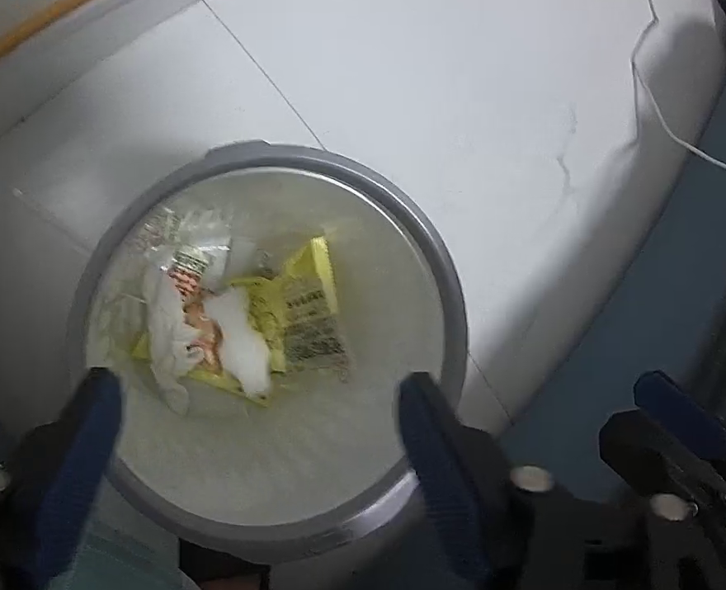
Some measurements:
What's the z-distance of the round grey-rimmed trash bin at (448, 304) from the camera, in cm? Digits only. 27.2
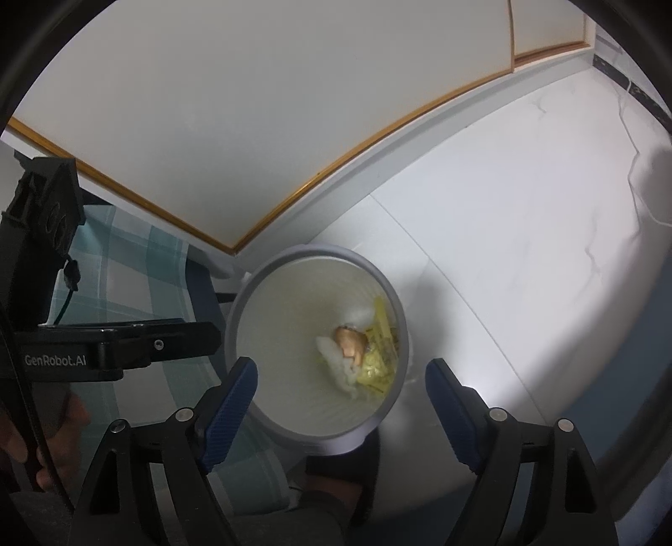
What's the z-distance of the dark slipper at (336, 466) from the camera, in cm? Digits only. 33.5
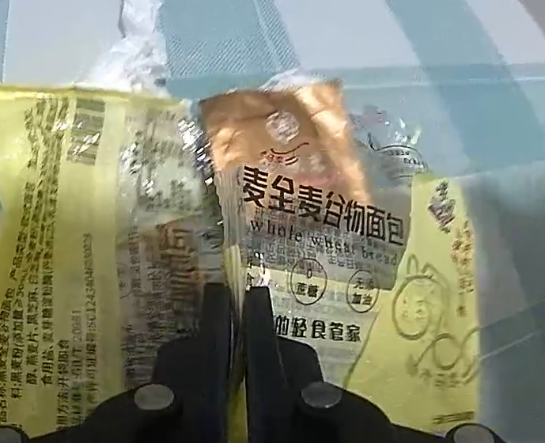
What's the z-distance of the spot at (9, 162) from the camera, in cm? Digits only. 13.4
